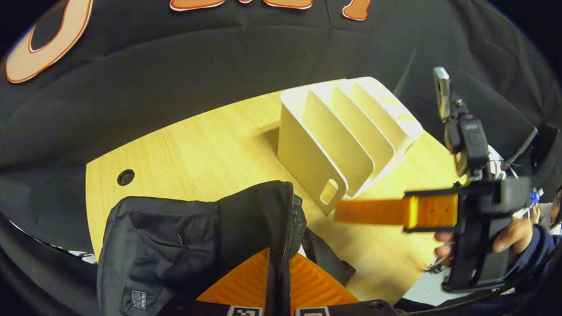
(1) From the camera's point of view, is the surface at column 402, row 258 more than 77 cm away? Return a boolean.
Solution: False
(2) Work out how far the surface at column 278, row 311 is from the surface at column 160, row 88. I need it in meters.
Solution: Approx. 0.579 m.
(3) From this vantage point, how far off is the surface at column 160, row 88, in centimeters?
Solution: Approx. 44.6 cm.
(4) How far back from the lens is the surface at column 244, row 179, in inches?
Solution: Approx. 19.1 in.
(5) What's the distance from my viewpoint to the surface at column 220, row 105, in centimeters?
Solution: Approx. 64.8 cm.
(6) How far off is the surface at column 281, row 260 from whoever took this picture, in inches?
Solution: Approx. 4.5 in.
